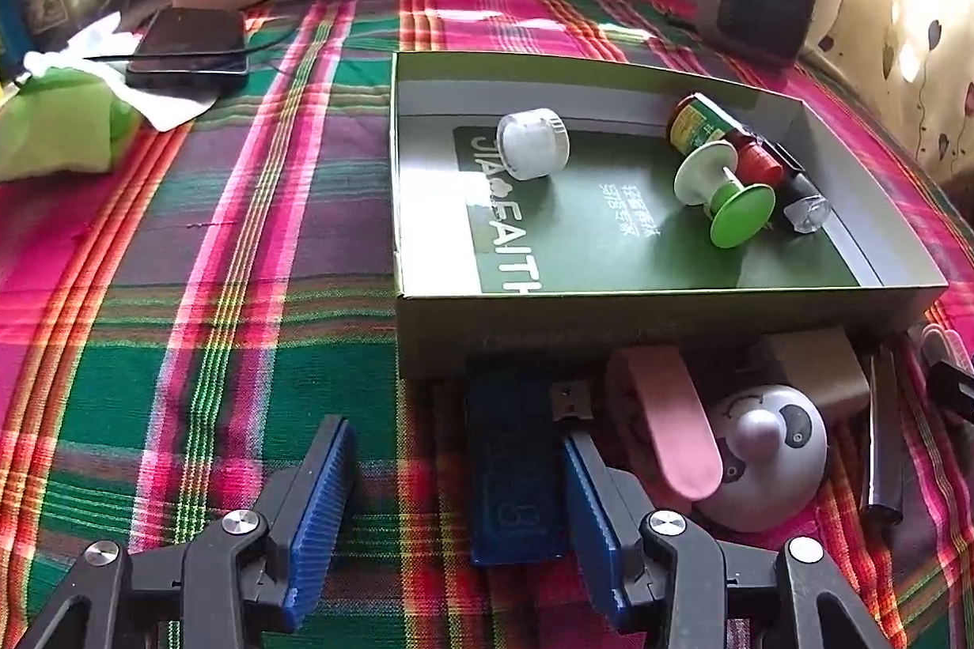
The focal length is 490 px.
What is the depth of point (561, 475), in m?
0.11
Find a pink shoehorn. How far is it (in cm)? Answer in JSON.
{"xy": [677, 431], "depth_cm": 10.6}
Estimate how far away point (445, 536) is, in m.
0.11
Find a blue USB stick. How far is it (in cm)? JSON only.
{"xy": [515, 462], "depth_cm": 11.2}
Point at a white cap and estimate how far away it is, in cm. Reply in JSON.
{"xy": [532, 144], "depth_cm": 17.4}
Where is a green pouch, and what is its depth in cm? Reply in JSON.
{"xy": [56, 126], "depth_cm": 16.5}
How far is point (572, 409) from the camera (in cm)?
12.4
